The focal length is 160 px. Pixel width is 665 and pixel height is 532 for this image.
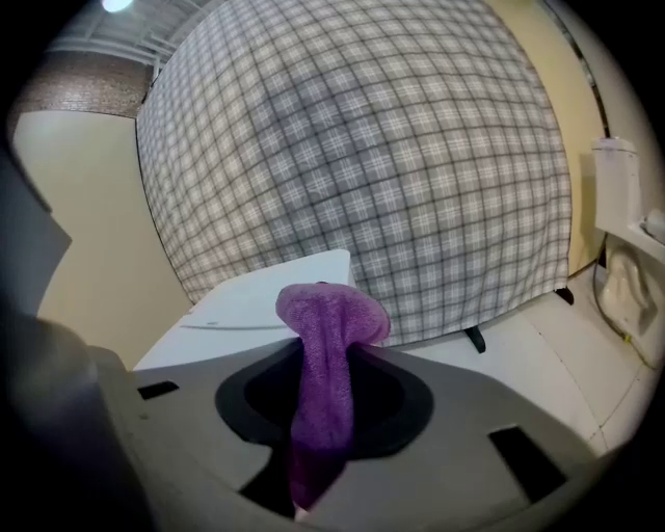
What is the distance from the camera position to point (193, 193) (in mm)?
458

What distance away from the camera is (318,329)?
93 millimetres

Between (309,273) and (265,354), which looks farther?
(309,273)

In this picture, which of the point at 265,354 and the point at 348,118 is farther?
the point at 348,118

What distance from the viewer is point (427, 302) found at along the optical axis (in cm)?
45.2

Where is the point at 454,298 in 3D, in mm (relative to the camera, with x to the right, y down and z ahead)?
(407, 117, 429)

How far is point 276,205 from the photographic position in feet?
1.368

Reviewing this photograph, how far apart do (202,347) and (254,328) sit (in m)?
0.096

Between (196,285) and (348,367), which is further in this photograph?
(196,285)

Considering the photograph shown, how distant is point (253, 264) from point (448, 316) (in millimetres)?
711

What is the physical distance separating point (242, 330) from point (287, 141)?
1.451 feet

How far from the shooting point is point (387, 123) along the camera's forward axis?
0.293 m

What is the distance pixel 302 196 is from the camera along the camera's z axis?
15.61 inches

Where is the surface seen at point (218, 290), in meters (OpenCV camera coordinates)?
(-0.299, 0.072, 0.361)

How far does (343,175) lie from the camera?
1.182 ft

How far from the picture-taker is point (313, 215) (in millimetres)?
411

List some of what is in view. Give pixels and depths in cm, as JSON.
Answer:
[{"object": "cloth", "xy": [330, 311], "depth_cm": 9.8}]

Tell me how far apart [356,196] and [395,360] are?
0.377 m
